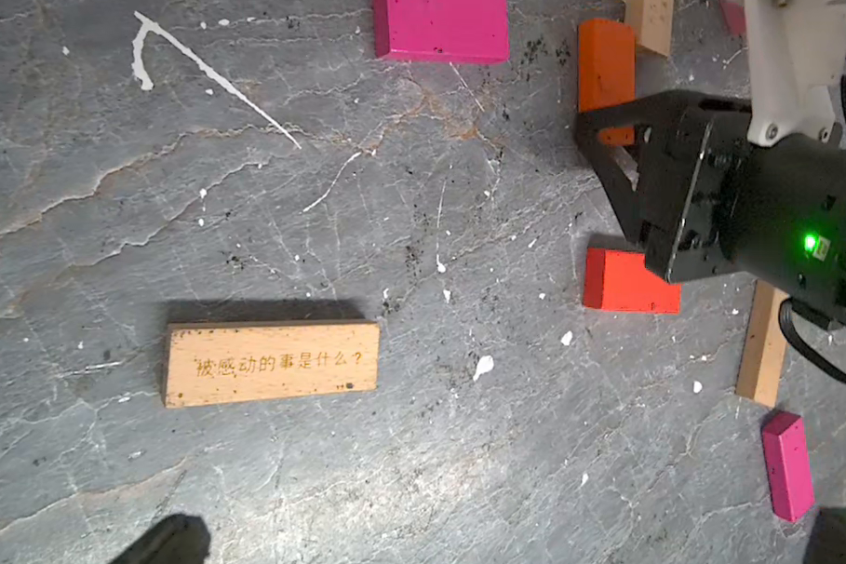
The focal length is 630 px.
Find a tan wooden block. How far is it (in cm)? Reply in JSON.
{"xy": [248, 359], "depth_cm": 22.4}
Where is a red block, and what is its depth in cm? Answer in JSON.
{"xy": [620, 282], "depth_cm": 32.7}
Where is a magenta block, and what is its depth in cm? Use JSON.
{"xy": [434, 22], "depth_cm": 26.6}
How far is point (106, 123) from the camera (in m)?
0.212
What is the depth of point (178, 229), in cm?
22.4
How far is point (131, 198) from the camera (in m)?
0.216
